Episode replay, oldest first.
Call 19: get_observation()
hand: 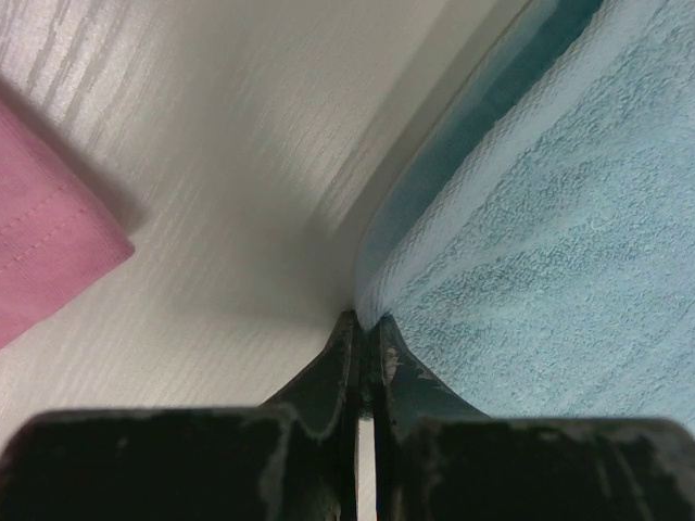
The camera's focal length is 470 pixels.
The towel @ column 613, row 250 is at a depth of 15.9 centimeters.
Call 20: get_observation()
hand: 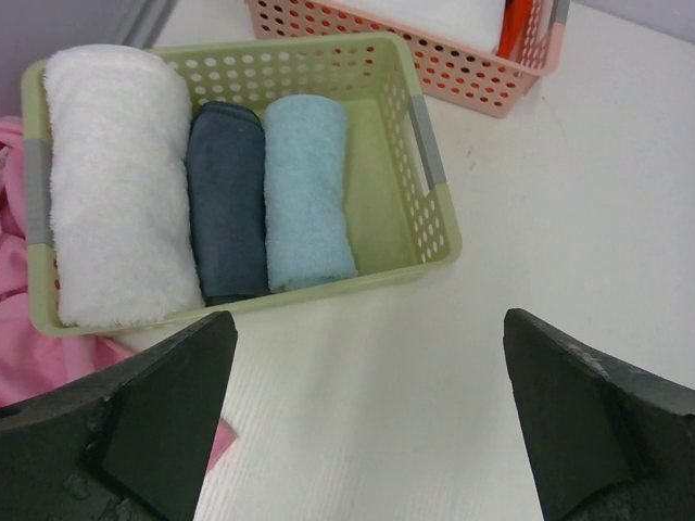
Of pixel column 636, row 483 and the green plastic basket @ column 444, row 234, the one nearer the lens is pixel column 636, row 483.
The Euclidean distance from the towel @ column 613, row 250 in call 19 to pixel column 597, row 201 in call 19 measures 2.3 centimeters.
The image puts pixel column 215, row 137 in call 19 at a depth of 11.3 centimeters.
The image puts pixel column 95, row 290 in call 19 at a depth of 12.3 centimeters.
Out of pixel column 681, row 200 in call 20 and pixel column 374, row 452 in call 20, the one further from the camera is pixel column 681, row 200 in call 20.
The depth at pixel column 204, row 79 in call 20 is 41.0 centimeters.
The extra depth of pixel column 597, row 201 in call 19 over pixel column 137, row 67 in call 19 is 4.5 centimeters.
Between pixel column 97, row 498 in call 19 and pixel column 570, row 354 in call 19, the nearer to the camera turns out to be pixel column 97, row 498 in call 19.
